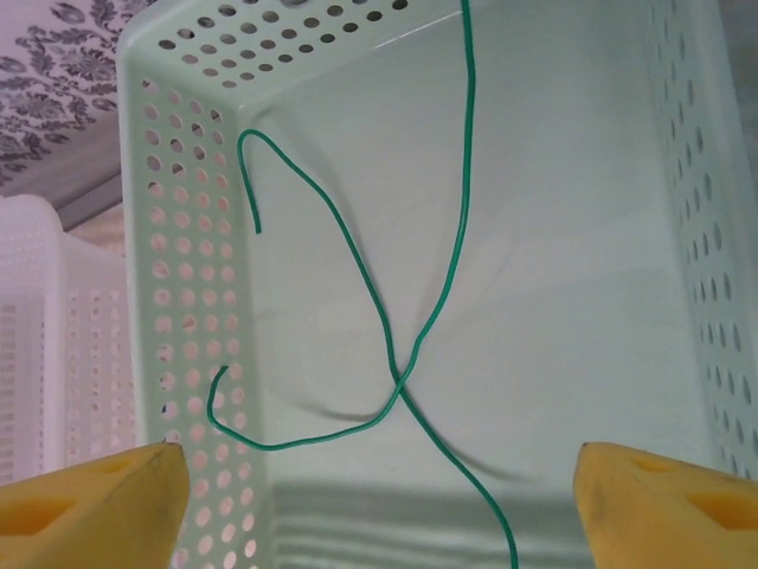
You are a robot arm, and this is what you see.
**Is the gripper going to be short of the light green basket at 190,237 even after moving 10 cm in the direction it points? (yes/no)**
Yes.

**What lateral offset do the fingertips have to make up to be aligned with the light green basket at 190,237? (in centimeters)**
Left by 10.8 cm.

